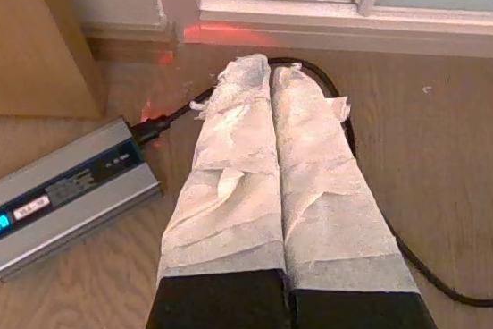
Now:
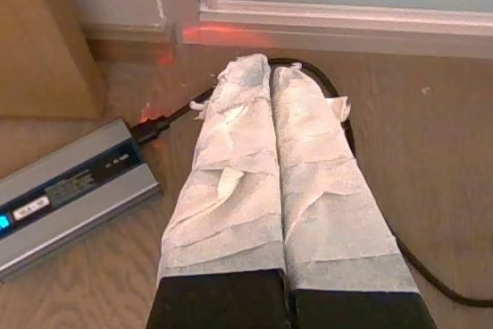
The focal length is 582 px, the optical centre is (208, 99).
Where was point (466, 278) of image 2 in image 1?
[467, 278]
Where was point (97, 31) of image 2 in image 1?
[97, 30]
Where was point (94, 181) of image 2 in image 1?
[94, 180]
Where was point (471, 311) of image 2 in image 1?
[471, 311]
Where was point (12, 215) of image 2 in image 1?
[12, 214]
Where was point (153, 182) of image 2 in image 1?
[153, 182]
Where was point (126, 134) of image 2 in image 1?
[126, 133]
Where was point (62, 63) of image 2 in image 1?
[62, 63]
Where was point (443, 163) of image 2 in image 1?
[444, 162]
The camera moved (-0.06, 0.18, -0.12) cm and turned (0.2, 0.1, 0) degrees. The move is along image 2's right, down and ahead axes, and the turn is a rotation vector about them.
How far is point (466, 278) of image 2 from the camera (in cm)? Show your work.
Same point in image 1: (467, 278)
Lens distortion: small
Without the rotation = (467, 278) rotated by (-0.2, -0.1, 0) degrees = (466, 280)
Disparity in y = 280 - 278 = 2 px, too small to triangulate
Estimated depth ≈ 70.2 cm
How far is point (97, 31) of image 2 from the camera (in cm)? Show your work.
Same point in image 1: (97, 30)
Lens distortion: small
Without the rotation = (97, 30) rotated by (-0.2, -0.1, 0) degrees = (96, 32)
Disparity in x = 96 - 97 = -1 px, too small to triangulate
Estimated depth ≈ 79.8 cm
